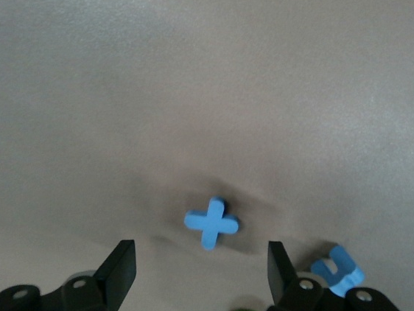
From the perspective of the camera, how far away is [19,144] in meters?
0.162

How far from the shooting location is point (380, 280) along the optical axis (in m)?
0.167

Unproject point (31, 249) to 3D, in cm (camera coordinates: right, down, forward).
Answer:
(-10.6, 5.7, 17.7)

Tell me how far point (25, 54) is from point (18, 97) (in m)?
0.023

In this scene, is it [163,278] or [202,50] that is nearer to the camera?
[202,50]

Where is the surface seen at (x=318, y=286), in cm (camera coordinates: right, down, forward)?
(4.3, 5.0, 10.7)

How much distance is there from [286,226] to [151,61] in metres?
0.117

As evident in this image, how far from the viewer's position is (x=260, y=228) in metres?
0.164

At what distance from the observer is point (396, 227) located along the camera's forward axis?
0.158m

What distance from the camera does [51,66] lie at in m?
0.151

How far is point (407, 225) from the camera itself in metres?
0.158

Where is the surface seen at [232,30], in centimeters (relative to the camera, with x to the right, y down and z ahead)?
(1.3, -6.2, 14.1)

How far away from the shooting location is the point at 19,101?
0.156 m

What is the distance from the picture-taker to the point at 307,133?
0.150 metres

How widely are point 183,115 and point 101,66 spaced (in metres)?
0.049

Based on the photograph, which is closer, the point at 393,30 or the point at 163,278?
the point at 393,30

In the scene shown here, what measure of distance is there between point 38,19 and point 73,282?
0.126 m

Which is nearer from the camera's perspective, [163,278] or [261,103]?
[261,103]

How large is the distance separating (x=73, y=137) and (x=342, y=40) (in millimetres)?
150

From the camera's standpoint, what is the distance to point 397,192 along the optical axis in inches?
6.05

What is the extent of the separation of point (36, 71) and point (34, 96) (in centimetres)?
1.3
